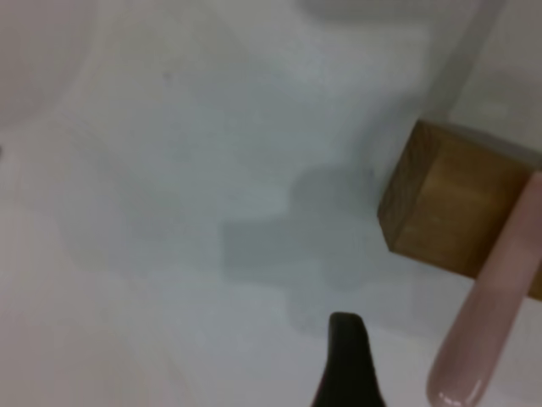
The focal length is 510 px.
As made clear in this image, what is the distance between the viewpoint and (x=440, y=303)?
0.173 m

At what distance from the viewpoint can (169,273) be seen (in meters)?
0.178

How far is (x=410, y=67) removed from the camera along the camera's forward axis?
15.0 centimetres

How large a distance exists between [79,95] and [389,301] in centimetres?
12.0

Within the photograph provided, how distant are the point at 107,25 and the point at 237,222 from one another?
0.072 metres

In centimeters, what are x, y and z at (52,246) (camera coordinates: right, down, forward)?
(-7.4, 1.3, 17.8)

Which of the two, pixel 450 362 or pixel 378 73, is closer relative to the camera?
pixel 450 362

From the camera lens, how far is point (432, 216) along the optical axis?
0.450ft

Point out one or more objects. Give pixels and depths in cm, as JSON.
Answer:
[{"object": "pink spoon", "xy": [491, 322], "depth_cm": 12.4}]

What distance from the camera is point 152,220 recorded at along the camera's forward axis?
17.2cm

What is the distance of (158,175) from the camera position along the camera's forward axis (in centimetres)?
16.7

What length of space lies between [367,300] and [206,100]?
85 millimetres

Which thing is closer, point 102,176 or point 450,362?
point 450,362

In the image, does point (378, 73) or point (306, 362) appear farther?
point (306, 362)

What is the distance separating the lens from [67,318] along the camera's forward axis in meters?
0.187

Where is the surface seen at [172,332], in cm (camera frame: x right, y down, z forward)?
(-3.4, 4.5, 18.6)

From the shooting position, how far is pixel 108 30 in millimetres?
154

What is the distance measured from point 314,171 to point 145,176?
0.055 m
